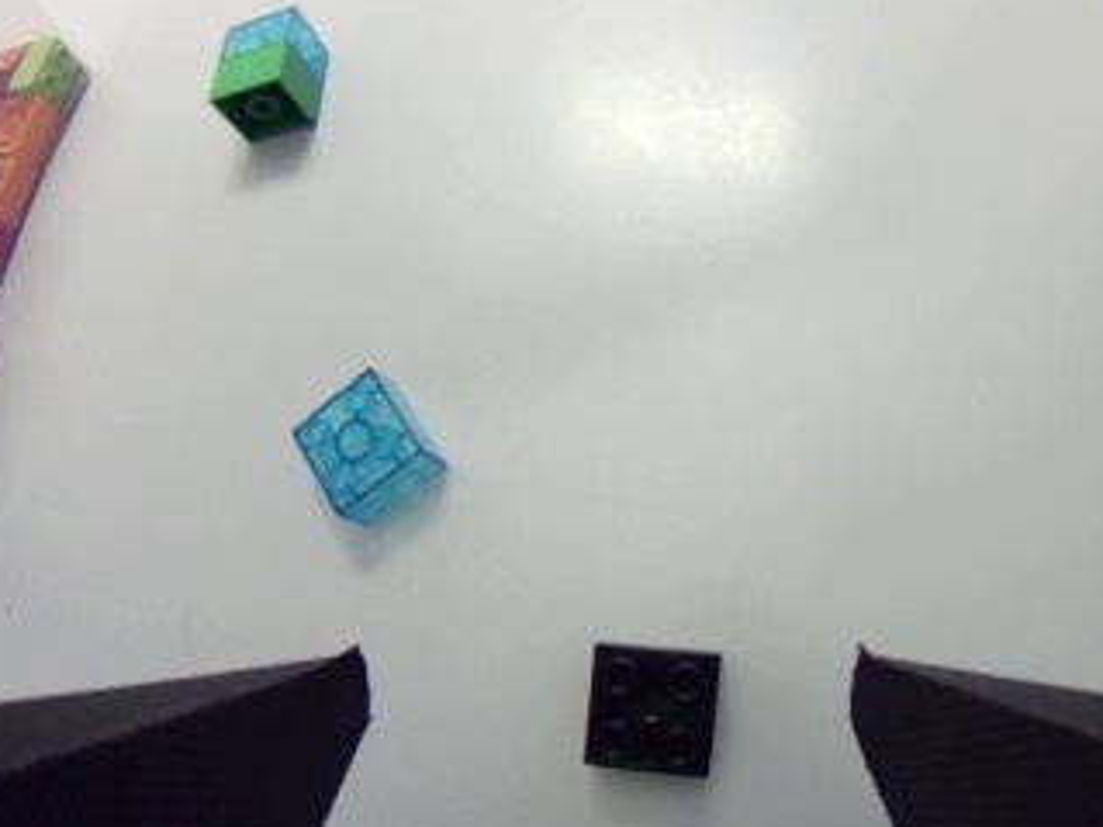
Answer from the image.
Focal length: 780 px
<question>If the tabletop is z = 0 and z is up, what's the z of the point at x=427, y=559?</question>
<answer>approximately 0.0 cm</answer>
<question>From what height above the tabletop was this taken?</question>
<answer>approximately 21.3 cm</answer>
